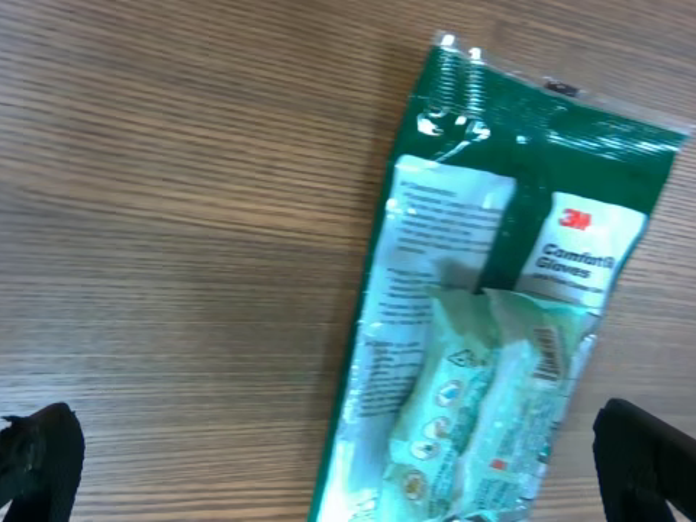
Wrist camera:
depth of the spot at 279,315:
20 centimetres
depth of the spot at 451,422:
20 centimetres
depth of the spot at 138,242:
17 centimetres
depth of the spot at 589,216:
20 centimetres
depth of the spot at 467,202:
19 centimetres
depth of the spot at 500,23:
18 centimetres
